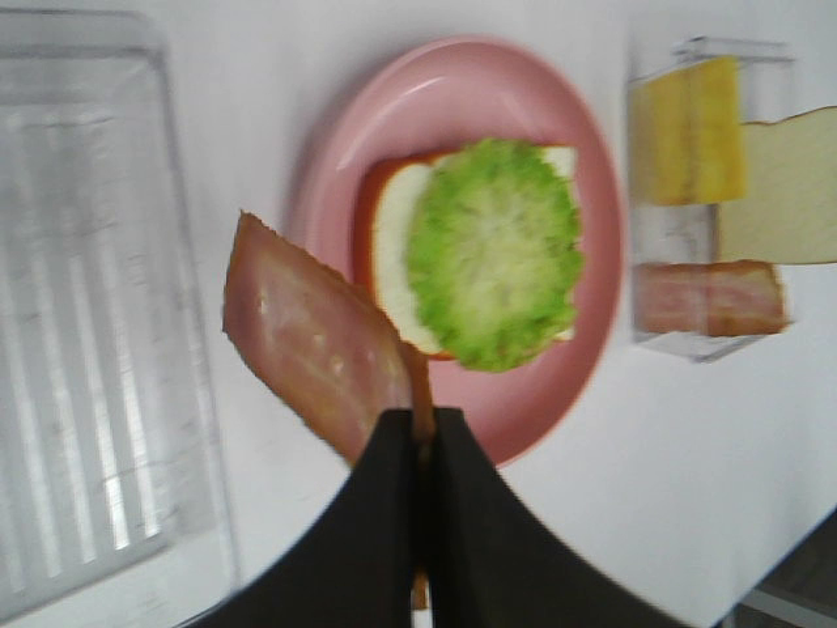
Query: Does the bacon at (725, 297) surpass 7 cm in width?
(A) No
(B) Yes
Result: (A) No
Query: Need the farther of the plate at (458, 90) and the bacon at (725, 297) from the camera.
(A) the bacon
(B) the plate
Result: (A) the bacon
